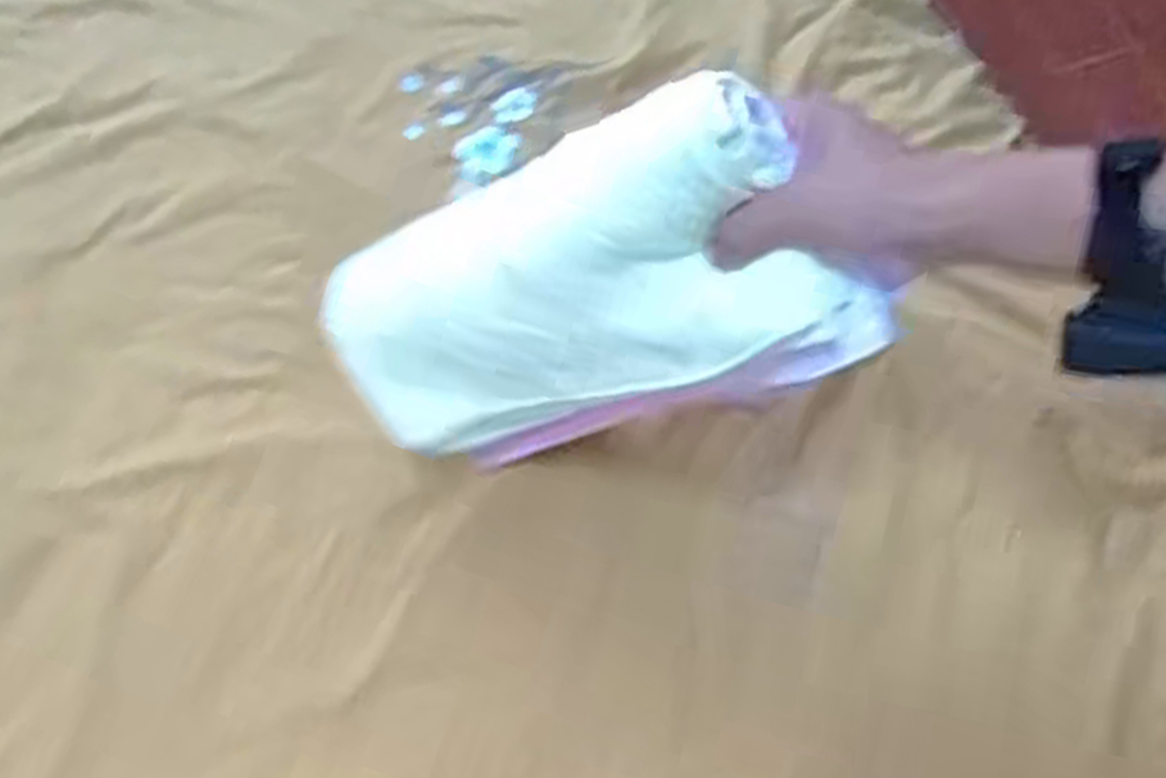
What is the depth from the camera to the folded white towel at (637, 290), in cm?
68.5
